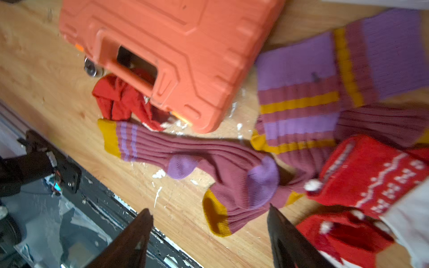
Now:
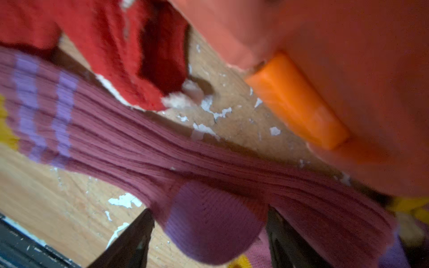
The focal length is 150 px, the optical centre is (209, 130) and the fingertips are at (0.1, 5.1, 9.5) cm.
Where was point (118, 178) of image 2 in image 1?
[153, 161]
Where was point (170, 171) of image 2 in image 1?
[170, 153]
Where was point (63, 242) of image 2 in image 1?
[137, 204]
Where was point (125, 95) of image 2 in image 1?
[151, 127]
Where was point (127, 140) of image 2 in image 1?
[154, 143]
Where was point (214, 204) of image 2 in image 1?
[183, 162]
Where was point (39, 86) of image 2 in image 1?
[126, 131]
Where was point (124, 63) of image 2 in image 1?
[149, 117]
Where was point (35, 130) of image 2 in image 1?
[126, 147]
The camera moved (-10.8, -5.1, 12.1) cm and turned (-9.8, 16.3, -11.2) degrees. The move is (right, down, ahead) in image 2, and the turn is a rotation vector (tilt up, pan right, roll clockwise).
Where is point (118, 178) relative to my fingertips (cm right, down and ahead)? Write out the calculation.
In image 1: (153, 161)
Lens distortion: small
With the camera's turn undone = (153, 161) rotated by (9.8, -16.3, 11.2) degrees = (95, 120)
Shift in y = 120 - 178 = -58 px
Pixels from centre = 120 - 130 = -10 px
Depth = (focal length * move down - pixels from centre * move ahead) / shift = (150 * (-5.1) - (-10) * 12.1) / (-58) = (-765 - (-121)) / (-58) = -644 / (-58) = 11.1 cm
Right of the camera ~ -6.8 cm
Down from the camera ~ 3.3 cm
From the fingertips = (right, down, depth) - fingertips = (-6.8, 3.3, 11.1) - (0.1, 5.1, 9.5) = (-6.9, -1.8, 1.6) cm
If I closed now, would that point be between the fingertips? no
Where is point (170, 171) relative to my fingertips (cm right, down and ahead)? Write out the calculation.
In image 1: (170, 153)
Lens distortion: small
With the camera's turn undone = (170, 153) rotated by (9.8, -16.3, 11.2) degrees = (118, 115)
Shift in y = 115 - 171 = -56 px
Pixels from centre = 115 - 130 = -15 px
Depth = (focal length * move down - pixels from centre * move ahead) / shift = (150 * (-5.1) - (-15) * 12.1) / (-56) = (-765 - (-181.5)) / (-56) = -583.5 / (-56) = 10.4 cm
Right of the camera ~ -2.7 cm
Down from the camera ~ 2.6 cm
From the fingertips = (right, down, depth) - fingertips = (-2.7, 2.6, 10.4) - (0.1, 5.1, 9.5) = (-2.8, -2.5, 0.9) cm
If I closed now, would that point be between the fingertips? no
